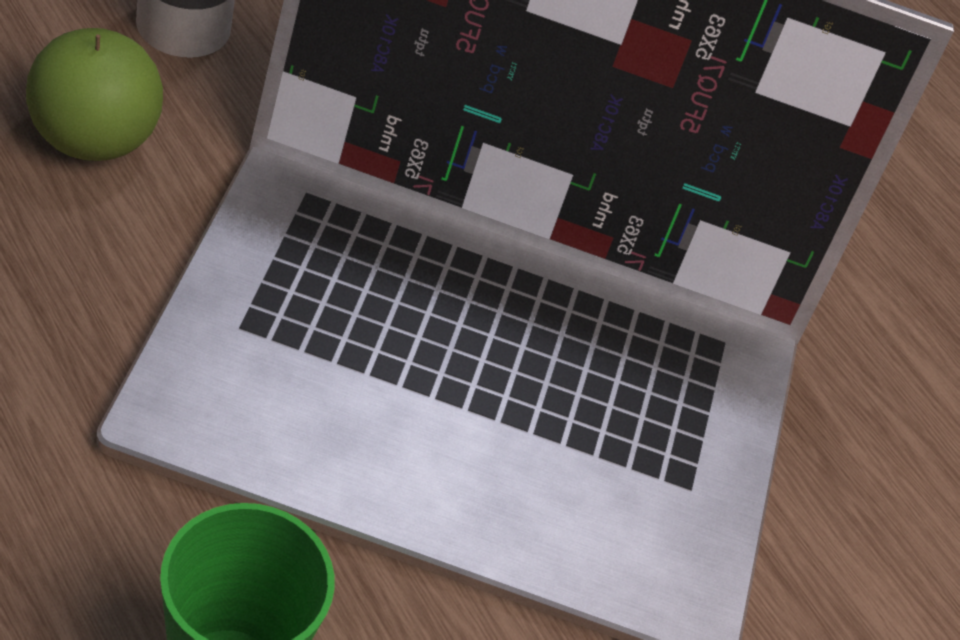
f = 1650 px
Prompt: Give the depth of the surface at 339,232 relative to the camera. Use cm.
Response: 96.2 centimeters

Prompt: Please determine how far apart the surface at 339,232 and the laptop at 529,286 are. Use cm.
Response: 11.5 centimeters

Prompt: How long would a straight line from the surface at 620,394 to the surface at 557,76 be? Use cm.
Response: 18.2 centimeters

